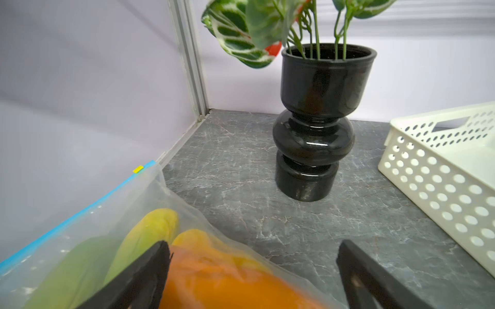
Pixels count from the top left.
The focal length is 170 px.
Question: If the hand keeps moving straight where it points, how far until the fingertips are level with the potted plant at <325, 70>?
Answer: Close to 108 millimetres.

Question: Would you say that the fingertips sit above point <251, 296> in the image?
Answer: Yes.

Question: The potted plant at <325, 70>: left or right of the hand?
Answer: That's right.

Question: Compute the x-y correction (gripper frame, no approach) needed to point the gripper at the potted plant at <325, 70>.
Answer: Move the gripper 68 millimetres to the right and 79 millimetres up.

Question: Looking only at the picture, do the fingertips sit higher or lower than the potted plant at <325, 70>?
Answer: The fingertips are lower in the picture.

